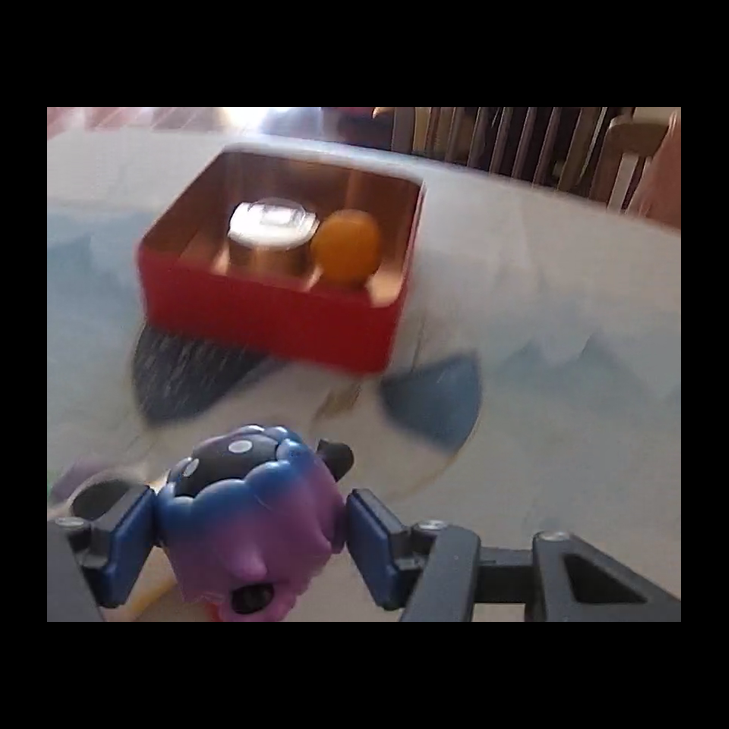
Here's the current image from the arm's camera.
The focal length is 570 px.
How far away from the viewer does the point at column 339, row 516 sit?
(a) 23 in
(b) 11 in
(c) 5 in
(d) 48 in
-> (c) 5 in
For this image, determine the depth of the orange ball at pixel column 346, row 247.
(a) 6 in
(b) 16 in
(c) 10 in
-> (b) 16 in
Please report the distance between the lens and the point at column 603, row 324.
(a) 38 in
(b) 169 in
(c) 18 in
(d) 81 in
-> (c) 18 in
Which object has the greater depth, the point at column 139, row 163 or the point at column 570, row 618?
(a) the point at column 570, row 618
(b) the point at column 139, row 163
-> (b) the point at column 139, row 163
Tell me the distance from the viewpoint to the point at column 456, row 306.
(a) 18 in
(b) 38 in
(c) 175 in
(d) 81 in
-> (a) 18 in
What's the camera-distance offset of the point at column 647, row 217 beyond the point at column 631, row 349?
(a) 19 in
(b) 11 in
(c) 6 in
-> (a) 19 in
